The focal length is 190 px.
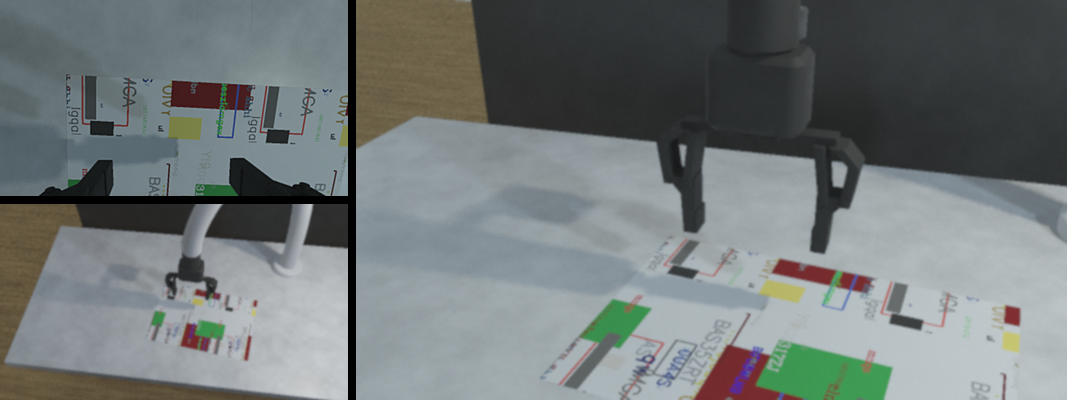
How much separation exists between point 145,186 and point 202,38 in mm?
162

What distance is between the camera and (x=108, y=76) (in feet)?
0.589

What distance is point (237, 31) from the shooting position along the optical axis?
18.9cm

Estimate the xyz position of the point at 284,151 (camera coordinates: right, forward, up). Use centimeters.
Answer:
(11.6, 20.7, -5.7)

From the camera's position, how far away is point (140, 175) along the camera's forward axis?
0.192 metres

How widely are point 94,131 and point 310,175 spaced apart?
236 mm

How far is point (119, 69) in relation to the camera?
18.0cm

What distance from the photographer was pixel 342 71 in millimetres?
205

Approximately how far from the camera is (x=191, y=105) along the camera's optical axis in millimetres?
191

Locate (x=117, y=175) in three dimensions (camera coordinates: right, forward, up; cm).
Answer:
(-6.0, 18.9, -8.1)

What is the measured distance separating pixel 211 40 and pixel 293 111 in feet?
0.368

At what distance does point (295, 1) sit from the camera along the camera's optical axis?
0.633ft

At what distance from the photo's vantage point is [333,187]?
0.218m

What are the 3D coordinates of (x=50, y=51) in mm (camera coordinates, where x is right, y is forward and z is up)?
(-117, 171, 44)

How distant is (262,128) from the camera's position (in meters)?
0.202
